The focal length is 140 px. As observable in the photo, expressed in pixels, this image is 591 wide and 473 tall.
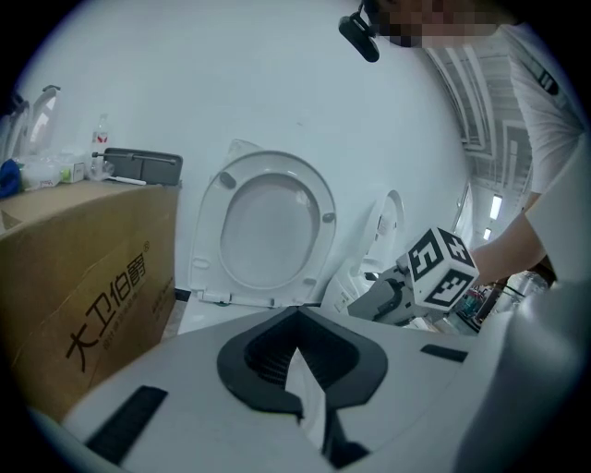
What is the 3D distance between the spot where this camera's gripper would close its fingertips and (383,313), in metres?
0.167

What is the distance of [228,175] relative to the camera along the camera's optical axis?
0.264 metres

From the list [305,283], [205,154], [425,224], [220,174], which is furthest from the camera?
[425,224]

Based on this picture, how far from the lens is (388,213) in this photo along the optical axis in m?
0.774

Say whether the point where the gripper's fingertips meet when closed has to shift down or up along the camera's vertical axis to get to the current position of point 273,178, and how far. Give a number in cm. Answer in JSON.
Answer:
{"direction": "up", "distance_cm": 19.0}

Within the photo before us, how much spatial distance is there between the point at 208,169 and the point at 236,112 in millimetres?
260

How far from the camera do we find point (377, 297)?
209mm

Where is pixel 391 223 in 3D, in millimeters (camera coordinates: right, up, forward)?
(629, 96, 806)

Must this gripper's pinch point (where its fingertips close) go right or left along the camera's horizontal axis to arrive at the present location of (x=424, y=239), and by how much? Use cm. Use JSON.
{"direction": "right", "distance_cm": 15.5}

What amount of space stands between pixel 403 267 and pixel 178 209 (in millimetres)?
744

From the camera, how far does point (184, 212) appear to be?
1.640 ft

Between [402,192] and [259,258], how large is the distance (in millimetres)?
1048

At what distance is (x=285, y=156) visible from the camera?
29.8cm

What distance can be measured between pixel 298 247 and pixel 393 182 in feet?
2.786

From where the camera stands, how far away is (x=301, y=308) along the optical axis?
10.1 cm

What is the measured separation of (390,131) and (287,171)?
33.37 inches

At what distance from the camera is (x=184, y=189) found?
46.8 centimetres

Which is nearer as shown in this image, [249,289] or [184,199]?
[249,289]

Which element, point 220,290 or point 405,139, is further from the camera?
point 405,139

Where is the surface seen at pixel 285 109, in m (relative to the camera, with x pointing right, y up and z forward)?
(-0.042, 0.545, 0.469)

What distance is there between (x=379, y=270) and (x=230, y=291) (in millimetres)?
849

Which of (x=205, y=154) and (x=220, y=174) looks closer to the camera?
(x=220, y=174)

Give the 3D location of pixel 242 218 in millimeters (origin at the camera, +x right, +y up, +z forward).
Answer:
(-124, 45, 311)

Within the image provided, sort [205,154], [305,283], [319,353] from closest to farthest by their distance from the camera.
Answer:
[319,353] → [305,283] → [205,154]

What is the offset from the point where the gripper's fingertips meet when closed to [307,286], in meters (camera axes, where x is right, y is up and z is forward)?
(0.030, -0.097, 0.302)

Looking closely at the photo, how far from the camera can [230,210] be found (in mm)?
291

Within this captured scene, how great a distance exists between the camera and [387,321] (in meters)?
0.178
